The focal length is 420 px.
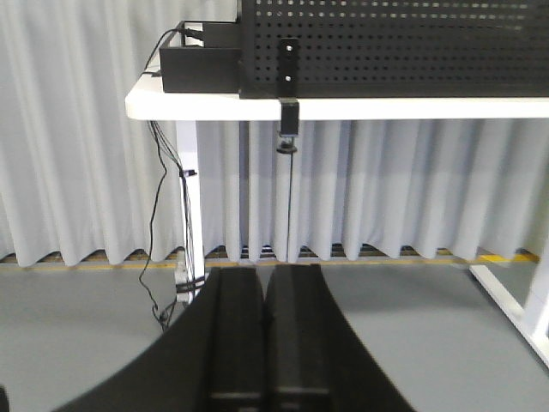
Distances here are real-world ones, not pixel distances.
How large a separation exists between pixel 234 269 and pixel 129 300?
1473 mm

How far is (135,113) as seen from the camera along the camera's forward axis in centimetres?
66.3

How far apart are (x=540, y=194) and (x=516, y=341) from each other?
617mm

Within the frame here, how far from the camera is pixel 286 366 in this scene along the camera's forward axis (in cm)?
7.7

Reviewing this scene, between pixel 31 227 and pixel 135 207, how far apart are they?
37.9 centimetres

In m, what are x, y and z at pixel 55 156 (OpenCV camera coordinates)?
(-0.713, -0.105, 1.446)

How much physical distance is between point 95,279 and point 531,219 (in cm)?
171.7

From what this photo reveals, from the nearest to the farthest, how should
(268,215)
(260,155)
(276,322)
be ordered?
(276,322) → (260,155) → (268,215)

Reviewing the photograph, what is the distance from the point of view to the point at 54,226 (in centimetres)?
157.7

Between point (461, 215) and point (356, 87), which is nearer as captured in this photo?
point (356, 87)

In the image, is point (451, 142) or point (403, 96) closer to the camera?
point (403, 96)

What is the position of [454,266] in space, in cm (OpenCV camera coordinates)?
(75.6, 31.6, 169.5)

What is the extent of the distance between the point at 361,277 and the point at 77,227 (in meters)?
1.089

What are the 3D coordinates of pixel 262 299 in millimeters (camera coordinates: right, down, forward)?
(0, 27, 103)

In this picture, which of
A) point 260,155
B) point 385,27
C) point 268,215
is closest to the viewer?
point 385,27

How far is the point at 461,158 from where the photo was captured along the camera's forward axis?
155.2cm

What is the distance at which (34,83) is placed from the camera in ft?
4.359

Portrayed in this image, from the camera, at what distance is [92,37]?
130.8 centimetres

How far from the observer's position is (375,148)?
150.5cm

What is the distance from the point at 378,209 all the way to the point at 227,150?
0.643 m

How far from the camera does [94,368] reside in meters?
1.213

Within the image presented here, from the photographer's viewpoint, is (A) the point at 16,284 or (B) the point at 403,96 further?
(A) the point at 16,284

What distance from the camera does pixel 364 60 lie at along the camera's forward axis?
67.7 centimetres
